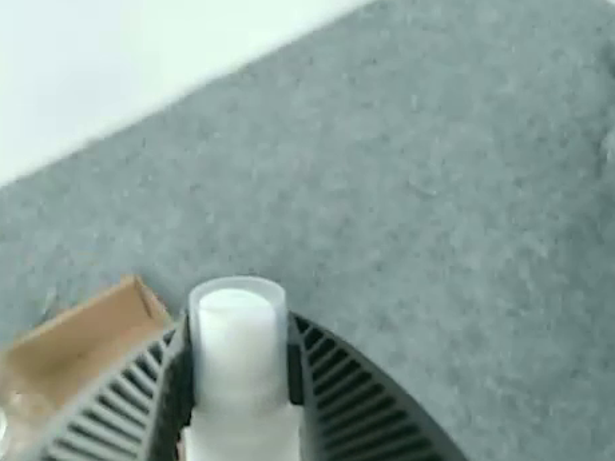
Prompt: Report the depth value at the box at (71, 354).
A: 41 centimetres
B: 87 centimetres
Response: A: 41 centimetres

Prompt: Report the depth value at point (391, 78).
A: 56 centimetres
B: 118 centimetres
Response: A: 56 centimetres

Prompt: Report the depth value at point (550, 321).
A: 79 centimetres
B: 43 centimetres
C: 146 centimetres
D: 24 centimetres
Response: B: 43 centimetres

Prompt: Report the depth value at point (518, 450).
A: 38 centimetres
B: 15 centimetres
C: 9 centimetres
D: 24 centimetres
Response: A: 38 centimetres

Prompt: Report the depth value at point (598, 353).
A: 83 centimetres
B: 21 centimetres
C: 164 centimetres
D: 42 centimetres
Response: D: 42 centimetres

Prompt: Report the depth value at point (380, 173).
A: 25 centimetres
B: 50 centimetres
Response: B: 50 centimetres

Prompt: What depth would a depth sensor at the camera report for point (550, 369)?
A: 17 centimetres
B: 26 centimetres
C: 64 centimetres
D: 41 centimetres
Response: D: 41 centimetres

